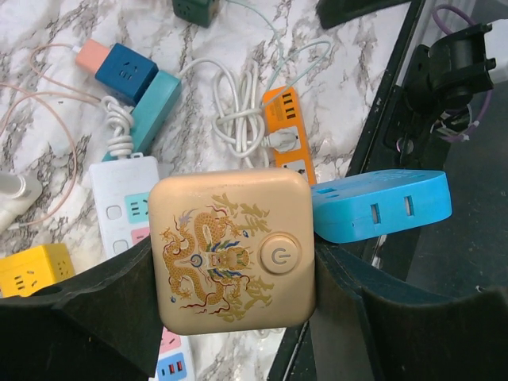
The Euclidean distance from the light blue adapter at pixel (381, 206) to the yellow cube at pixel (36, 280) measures 408 millimetres.
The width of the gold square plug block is 55 millimetres.
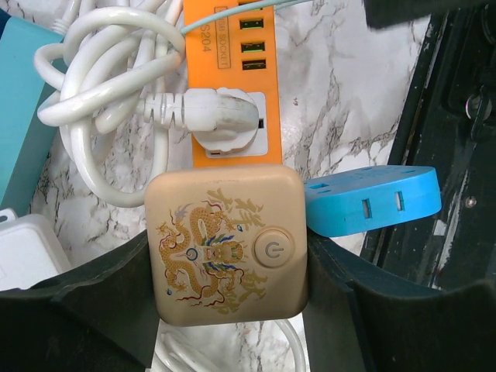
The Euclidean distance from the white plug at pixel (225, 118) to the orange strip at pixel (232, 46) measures 50 millimetres.
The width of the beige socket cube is 54 millimetres.
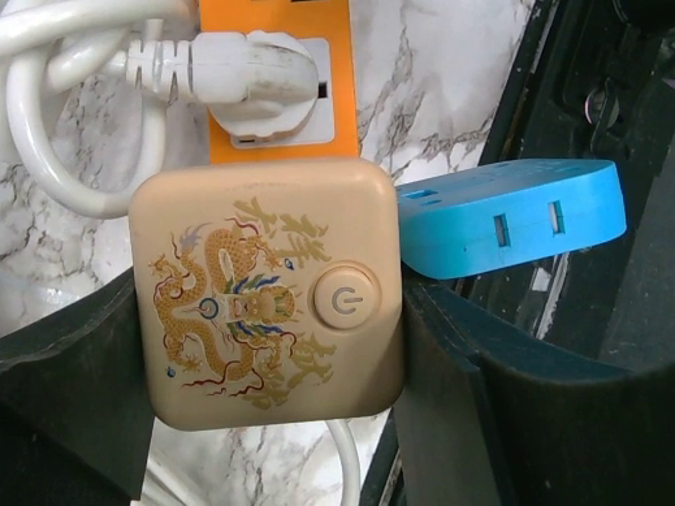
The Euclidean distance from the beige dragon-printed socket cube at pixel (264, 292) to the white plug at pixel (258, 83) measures 59 millimetres.
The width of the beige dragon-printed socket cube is 54 millimetres.
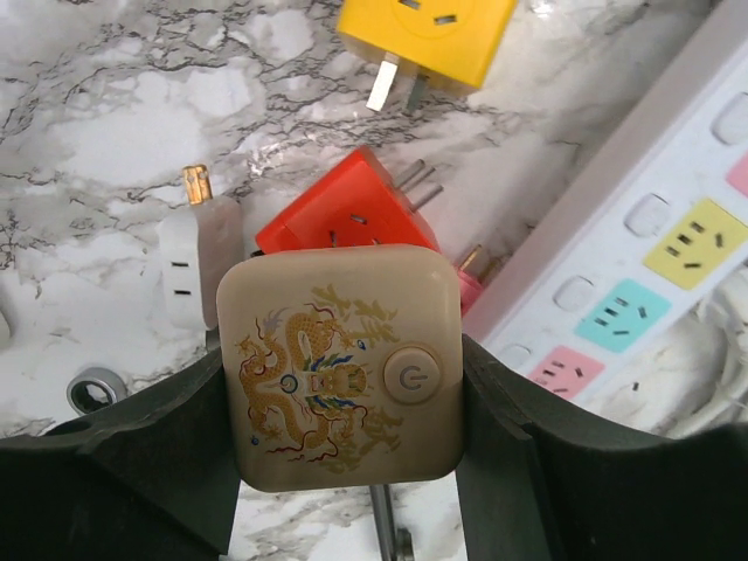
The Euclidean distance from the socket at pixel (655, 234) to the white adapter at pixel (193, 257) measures 190 millimetres.
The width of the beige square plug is 55 millimetres.
